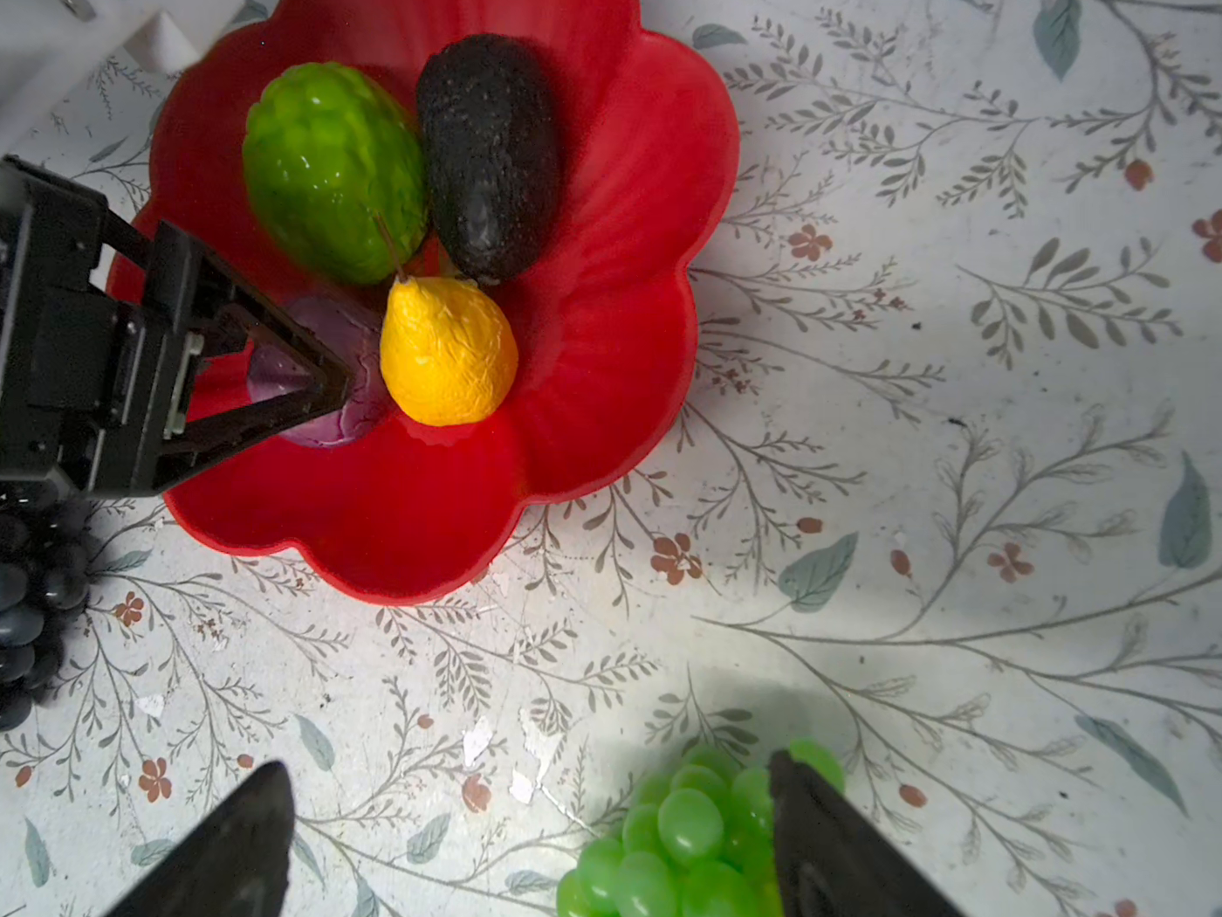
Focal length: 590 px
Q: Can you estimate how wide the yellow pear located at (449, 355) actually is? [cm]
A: 5.1
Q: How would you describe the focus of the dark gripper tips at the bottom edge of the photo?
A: Blurred and out of focus
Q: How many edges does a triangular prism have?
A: A triangular prism has nine edges.
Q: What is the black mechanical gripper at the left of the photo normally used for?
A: It is normally used for grasping and moving objects.
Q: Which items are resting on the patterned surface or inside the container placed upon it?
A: There are a red bowl, a yellow pear-shaped fruit, a bumpy green fruit, a dark oval fruit, a purple round item, green grapes and dark grapes.
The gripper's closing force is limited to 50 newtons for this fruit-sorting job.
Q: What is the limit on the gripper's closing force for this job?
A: The closing force is limited to 50 newtons.
